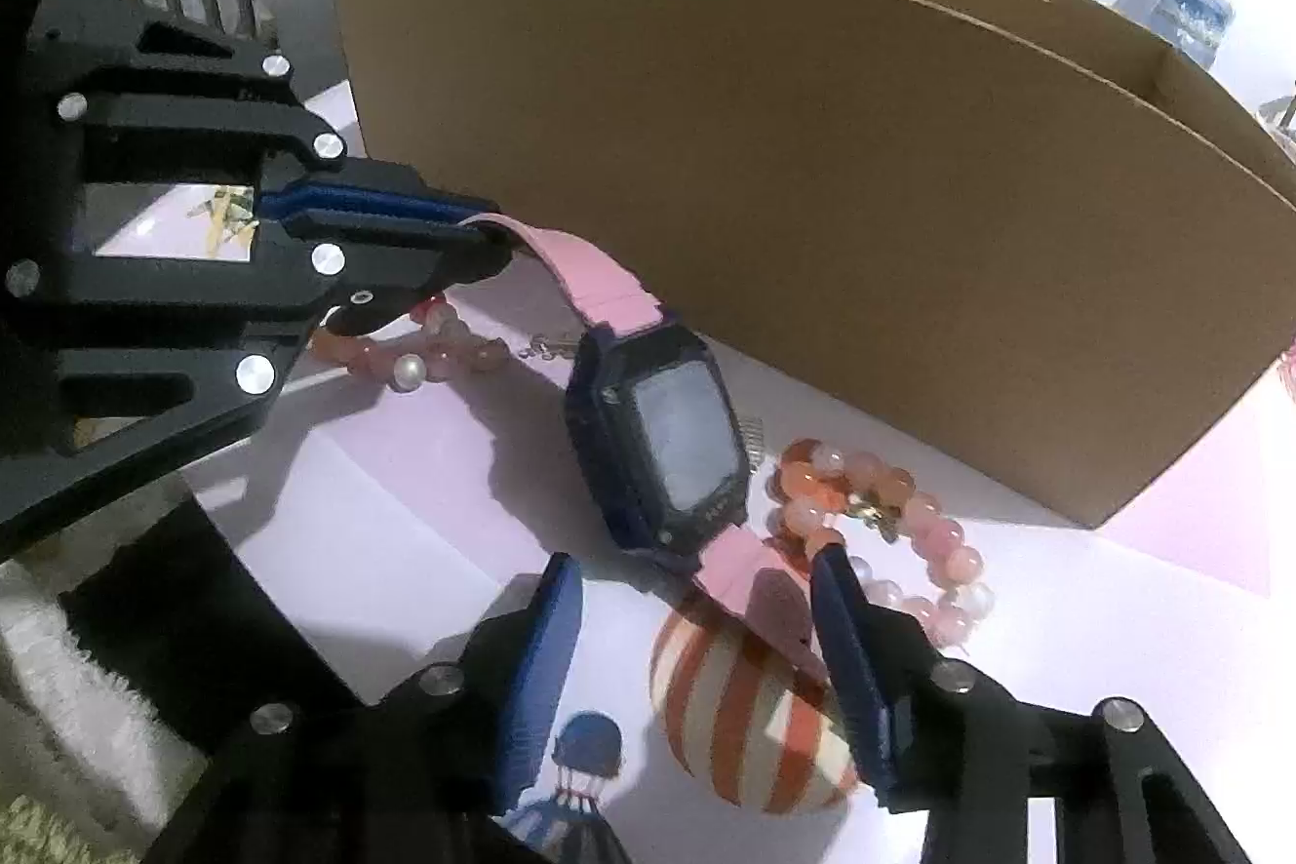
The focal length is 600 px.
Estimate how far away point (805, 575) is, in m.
0.14
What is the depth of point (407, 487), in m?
0.15
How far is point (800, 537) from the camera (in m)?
0.15
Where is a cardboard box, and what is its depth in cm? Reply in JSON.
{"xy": [928, 181], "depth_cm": 11.6}
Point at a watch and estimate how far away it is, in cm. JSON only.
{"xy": [647, 402], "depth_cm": 12.3}
